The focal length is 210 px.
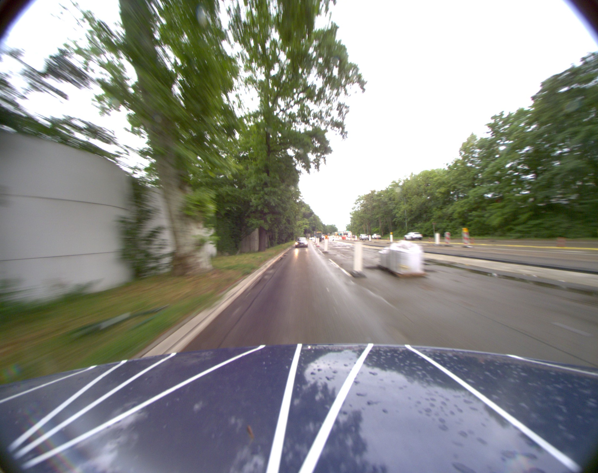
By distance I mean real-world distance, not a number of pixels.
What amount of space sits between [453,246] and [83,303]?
2557cm

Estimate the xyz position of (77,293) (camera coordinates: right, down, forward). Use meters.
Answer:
(-6.13, 1.49, 5.78)

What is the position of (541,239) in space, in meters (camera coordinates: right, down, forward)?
(24.55, 0.06, 21.34)

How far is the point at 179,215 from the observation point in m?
6.72

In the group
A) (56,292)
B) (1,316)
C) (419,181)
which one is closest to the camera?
(1,316)

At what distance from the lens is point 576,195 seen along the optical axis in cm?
2209

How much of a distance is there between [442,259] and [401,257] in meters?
7.45

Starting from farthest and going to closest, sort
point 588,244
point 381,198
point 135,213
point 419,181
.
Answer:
point 381,198 → point 419,181 → point 588,244 → point 135,213

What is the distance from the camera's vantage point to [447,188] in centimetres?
3635

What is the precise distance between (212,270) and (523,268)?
12691 millimetres

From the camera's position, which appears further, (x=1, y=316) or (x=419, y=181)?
(x=419, y=181)

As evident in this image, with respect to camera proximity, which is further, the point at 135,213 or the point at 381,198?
the point at 381,198

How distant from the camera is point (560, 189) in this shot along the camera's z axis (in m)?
18.8

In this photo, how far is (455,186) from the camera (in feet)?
122

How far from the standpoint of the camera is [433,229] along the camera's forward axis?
4004 cm

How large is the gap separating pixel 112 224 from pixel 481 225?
40.9 metres

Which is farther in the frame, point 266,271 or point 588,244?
point 588,244

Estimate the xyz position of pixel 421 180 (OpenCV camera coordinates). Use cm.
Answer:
(2467, -1179, 4278)

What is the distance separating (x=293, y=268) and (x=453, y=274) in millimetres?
6952

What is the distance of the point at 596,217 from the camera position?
19.5 meters

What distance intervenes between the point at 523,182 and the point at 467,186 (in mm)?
8263

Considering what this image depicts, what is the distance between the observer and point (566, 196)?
2267 centimetres

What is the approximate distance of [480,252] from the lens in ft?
46.1
